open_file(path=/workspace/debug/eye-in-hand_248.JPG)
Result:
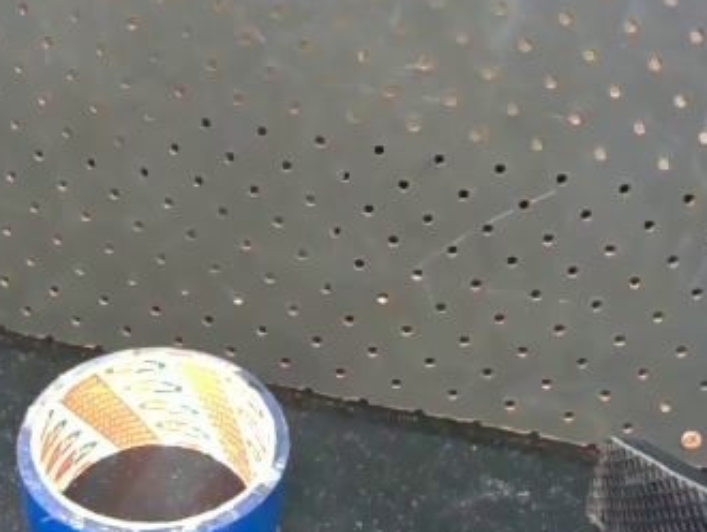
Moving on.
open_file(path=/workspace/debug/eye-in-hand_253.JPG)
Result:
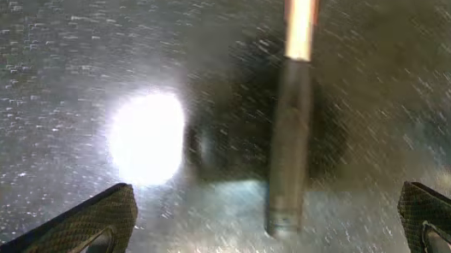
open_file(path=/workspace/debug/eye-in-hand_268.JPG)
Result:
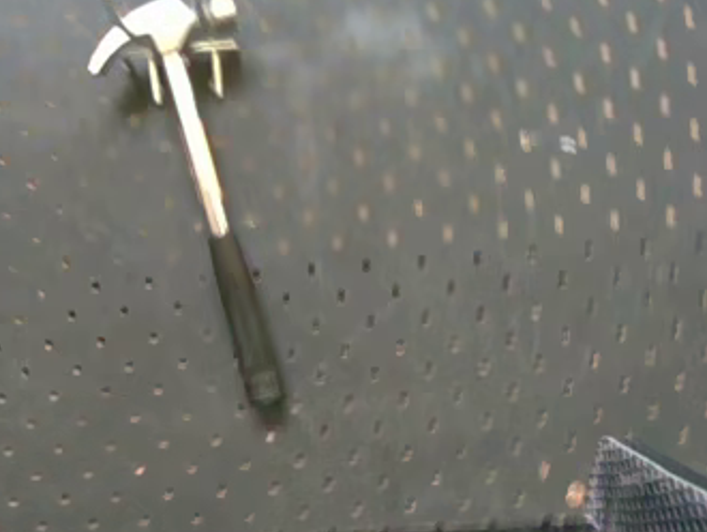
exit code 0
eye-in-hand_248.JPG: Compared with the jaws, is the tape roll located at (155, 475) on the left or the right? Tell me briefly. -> Should be left.
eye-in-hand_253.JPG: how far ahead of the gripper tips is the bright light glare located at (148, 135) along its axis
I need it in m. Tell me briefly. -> 0.033 meters along the approach axis.
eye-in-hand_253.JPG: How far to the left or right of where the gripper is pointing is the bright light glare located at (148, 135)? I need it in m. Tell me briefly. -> For the bright light glare located at (148, 135): 0.056 meters to the left.
